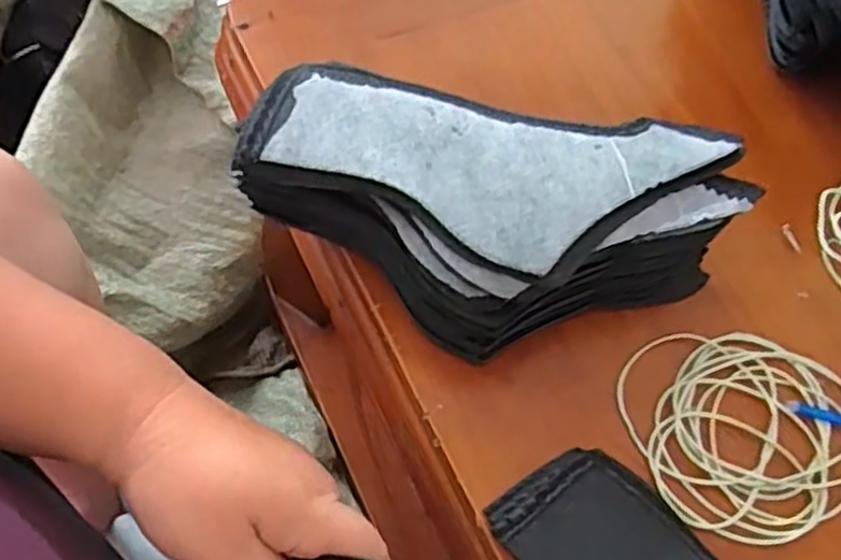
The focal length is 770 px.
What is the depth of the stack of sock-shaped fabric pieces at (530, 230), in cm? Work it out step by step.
Edge pixels: (247, 116), (754, 205)
True size ≈ 25.7 cm
Size in pixels = √((754 − 247)² + (205 − 116)²) = 515 px
Depth = focal length × true size ÷ size in pixels = 770 × 25.7 ÷ 515 = 38.4 cm
